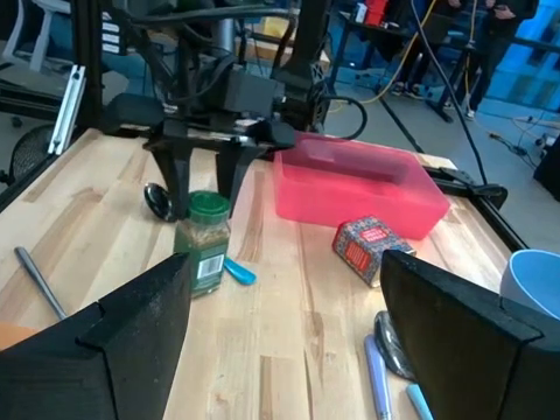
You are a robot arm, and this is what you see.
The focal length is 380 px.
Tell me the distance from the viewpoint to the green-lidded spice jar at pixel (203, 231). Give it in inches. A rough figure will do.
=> 14 in
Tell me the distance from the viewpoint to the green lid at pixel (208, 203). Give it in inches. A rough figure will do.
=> 14 in
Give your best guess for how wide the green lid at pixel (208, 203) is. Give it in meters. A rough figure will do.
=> 0.04 m
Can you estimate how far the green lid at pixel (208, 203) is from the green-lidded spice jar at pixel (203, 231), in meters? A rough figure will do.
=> 0.03 m
